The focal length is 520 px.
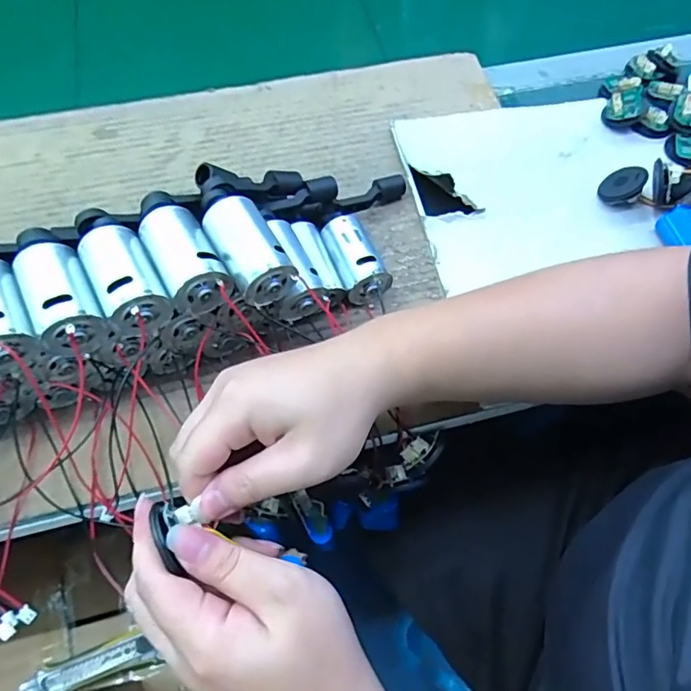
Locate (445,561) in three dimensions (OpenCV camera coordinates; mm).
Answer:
(88, 188, 449)

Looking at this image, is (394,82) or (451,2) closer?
(394,82)

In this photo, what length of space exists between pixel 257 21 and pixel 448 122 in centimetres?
45.1

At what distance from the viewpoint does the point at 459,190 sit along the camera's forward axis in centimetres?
41.9

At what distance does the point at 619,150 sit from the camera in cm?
46.6

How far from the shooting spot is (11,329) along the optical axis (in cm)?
28.6

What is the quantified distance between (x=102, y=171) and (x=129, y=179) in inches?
1.04

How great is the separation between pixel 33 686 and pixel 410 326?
51.5 centimetres

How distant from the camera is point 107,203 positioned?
1.444 ft

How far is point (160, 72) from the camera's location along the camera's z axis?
2.586ft

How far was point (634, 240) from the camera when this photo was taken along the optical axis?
0.420 meters

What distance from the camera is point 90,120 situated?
482 mm

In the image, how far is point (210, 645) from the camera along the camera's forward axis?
0.230 m

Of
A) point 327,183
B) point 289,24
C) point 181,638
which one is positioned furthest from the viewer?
point 289,24

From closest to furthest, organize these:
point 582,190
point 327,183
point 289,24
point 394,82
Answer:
1. point 327,183
2. point 582,190
3. point 394,82
4. point 289,24

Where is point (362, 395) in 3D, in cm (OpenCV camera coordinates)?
(0.9, 2.6, 26.8)

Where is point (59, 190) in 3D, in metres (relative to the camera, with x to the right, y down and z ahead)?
(-0.236, -0.128, 0.448)

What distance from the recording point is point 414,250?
0.417 meters

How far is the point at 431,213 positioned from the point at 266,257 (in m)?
0.177

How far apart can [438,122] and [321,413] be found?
1.071 ft

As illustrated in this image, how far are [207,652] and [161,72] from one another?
2.632 feet

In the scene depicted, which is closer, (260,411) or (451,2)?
(260,411)

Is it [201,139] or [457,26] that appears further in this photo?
[457,26]
